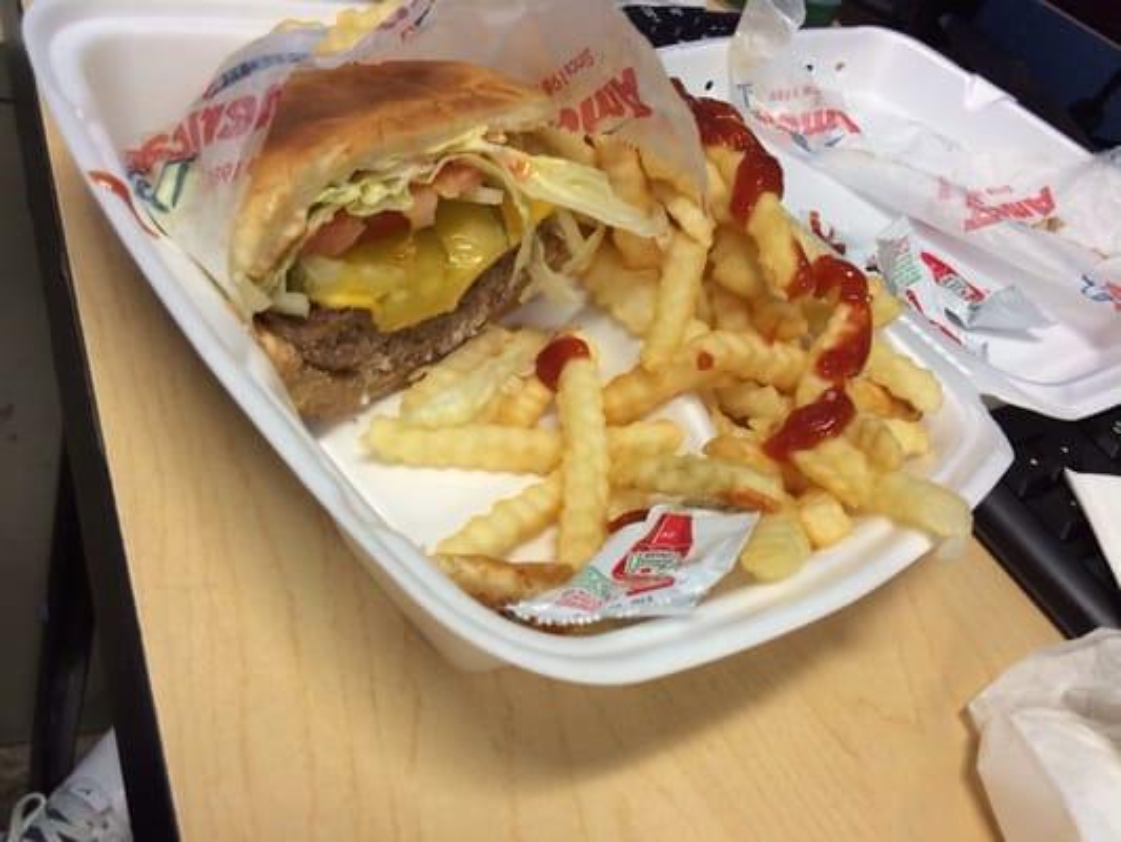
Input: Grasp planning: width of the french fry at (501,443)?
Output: 14 millimetres
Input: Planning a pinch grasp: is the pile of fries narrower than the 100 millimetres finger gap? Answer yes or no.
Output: No
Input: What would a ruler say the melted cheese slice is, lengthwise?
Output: 86 millimetres
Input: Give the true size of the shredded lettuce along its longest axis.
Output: 121 millimetres
